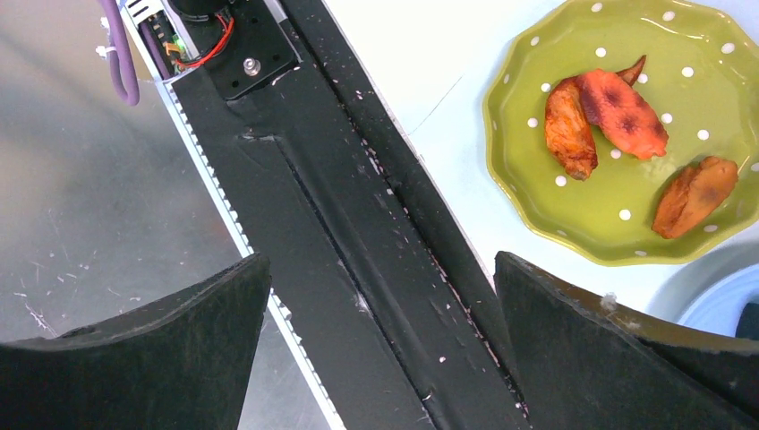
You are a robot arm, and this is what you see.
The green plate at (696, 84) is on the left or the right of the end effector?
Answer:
right
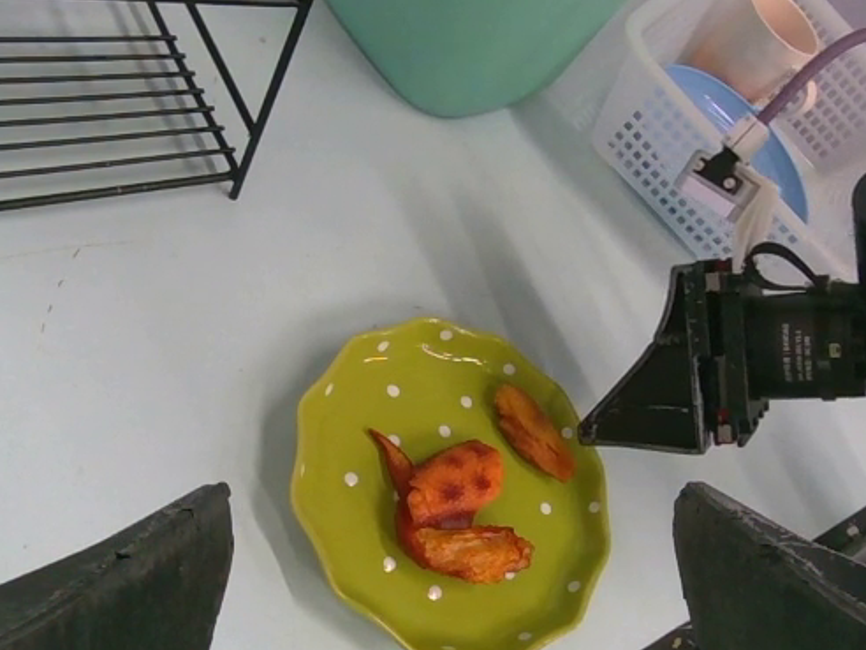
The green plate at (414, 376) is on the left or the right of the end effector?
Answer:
left
